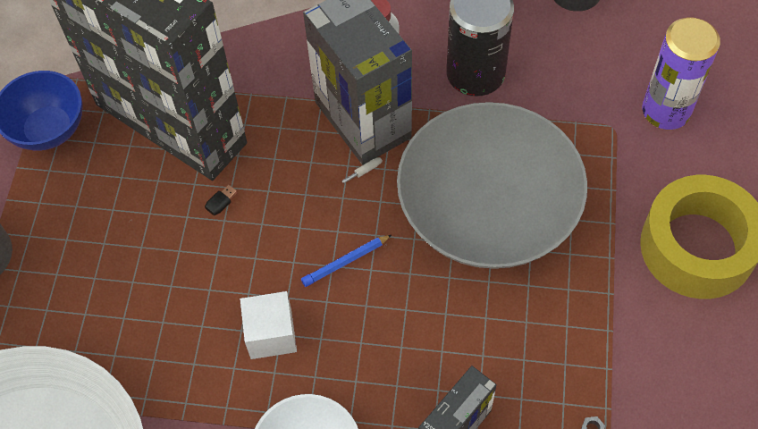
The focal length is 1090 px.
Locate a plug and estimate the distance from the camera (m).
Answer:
(364,169), 1.161 m

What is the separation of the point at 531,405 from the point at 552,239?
0.167 metres

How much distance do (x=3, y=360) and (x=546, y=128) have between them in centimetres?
58.3

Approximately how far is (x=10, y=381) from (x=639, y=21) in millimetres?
785

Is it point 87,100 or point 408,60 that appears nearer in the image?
point 408,60

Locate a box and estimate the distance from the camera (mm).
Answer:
(360,75), 1035 mm

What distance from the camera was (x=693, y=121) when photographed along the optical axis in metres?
1.191

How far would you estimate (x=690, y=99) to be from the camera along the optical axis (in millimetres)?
1134

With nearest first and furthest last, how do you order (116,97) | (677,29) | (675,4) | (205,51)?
(205,51) < (677,29) < (116,97) < (675,4)

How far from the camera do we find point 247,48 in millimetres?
1253

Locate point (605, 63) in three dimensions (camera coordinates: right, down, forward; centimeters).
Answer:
(25.5, -16.9, 123.0)

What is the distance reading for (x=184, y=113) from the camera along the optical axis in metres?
1.065

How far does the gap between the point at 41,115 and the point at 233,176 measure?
0.231 meters

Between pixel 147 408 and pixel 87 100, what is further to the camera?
pixel 87 100

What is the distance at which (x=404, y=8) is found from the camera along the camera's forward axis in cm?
127.5

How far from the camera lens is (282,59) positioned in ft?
4.083

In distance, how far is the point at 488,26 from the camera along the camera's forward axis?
1107mm

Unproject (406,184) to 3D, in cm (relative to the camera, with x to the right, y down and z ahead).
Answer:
(2.8, -3.0, 111.1)

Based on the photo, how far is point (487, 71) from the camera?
1.169 meters
